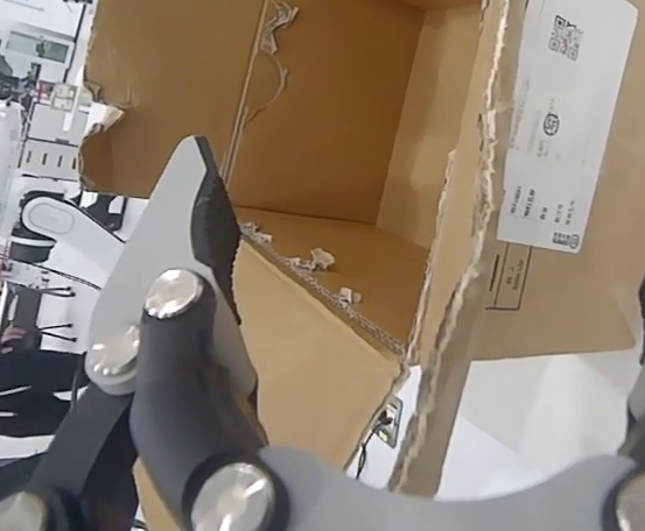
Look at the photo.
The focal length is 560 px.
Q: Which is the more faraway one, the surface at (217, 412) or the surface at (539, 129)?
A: surface at (539, 129)
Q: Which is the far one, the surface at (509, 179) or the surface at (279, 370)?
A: surface at (279, 370)
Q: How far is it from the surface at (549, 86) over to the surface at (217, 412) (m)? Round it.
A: 0.20
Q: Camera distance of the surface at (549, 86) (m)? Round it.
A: 0.22
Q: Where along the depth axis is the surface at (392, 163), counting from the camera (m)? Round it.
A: 0.53
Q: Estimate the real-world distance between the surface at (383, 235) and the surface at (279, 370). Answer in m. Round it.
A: 0.22
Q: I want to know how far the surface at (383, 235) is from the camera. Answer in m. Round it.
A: 0.50
